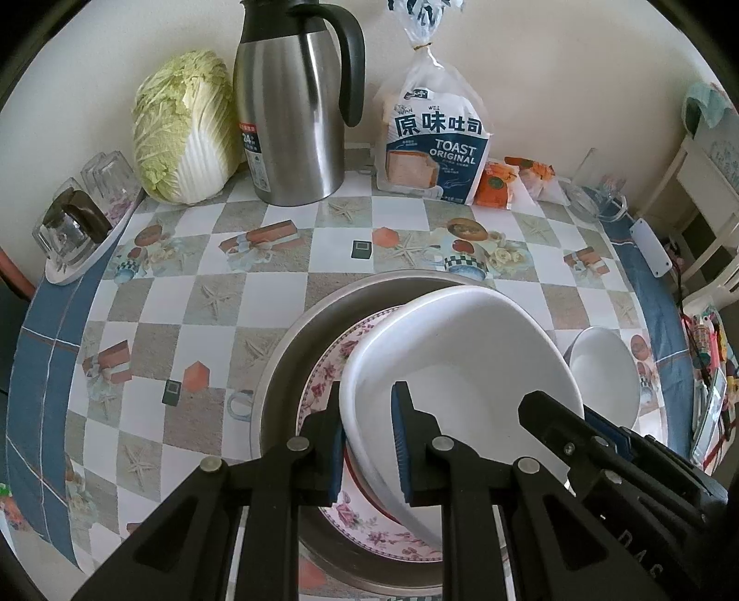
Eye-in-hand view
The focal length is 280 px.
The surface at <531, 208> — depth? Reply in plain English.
Its depth is about 35.5 centimetres.
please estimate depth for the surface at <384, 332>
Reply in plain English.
I'd estimate 11.1 centimetres.
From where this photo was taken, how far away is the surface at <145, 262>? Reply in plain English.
It's about 27.9 centimetres away.
